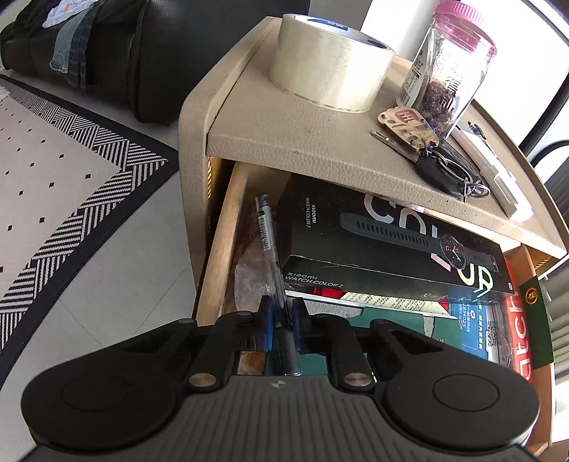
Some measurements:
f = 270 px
How far are the tape roll near (331,60) and the pink-lidded jar near (448,60) from each other? (in inches) -> 3.8 inches
Estimate the camera's range to the black Xiaomi watch box near (388,245). (in inches) -> 6.8 inches
Which is at less depth: the pink-lidded jar near (448,60) or the point at (96,173)? -> the pink-lidded jar near (448,60)
